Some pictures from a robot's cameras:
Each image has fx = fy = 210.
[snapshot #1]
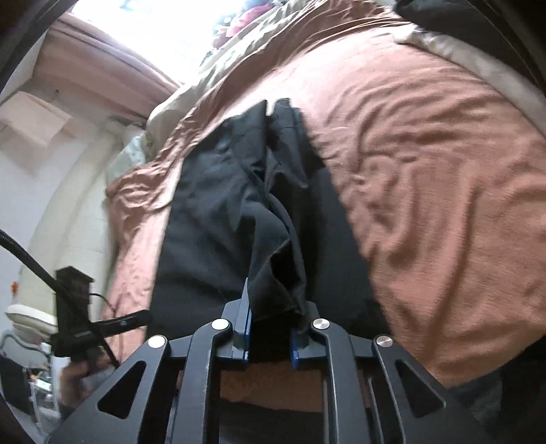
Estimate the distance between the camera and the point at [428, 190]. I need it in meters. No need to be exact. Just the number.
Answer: 0.13
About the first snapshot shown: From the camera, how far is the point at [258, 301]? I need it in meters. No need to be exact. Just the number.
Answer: 0.09
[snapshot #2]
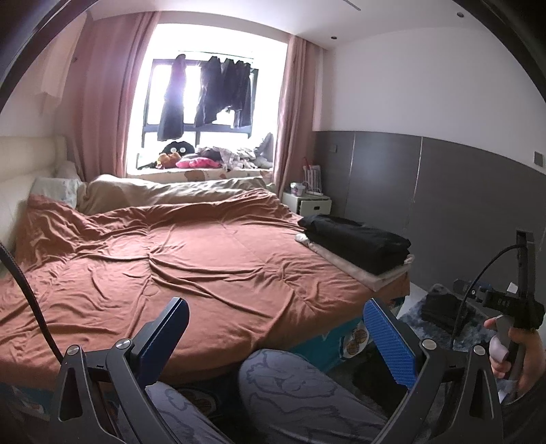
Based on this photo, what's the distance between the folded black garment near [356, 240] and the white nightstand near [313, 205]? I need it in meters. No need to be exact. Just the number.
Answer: 1.37
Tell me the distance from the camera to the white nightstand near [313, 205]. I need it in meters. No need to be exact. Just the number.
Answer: 1.98
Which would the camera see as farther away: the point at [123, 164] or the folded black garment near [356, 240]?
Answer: point at [123, 164]
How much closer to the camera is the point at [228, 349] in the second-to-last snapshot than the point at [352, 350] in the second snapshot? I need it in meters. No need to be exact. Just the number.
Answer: 0.50
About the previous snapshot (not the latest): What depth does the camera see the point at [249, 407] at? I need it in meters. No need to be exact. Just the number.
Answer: 0.14
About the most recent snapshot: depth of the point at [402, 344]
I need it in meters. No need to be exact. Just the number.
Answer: 0.07
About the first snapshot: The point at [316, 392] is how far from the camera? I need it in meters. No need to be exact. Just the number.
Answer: 0.12
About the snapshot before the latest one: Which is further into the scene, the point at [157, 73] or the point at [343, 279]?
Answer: point at [157, 73]
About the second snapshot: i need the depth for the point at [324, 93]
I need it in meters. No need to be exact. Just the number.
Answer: 1.91
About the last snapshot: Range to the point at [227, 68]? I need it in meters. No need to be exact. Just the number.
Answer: 1.68
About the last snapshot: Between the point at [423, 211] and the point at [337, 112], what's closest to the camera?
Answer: point at [423, 211]
